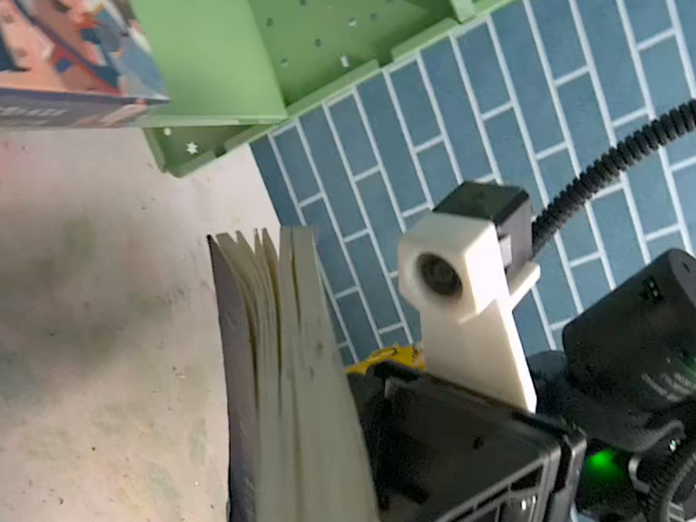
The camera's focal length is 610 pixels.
How far into the scene is the spot at pixel (189, 457), counting from the camera?
A: 64.6 centimeters B: 42.9 centimeters
Answer: B
Which would the camera see as farther away: the spot at pixel (531, 515) or the spot at pixel (525, 83)?
A: the spot at pixel (525, 83) B: the spot at pixel (531, 515)
Answer: A
between the spot at pixel (642, 74) and the spot at pixel (238, 127) which is further from camera
A: the spot at pixel (238, 127) B: the spot at pixel (642, 74)
Answer: B
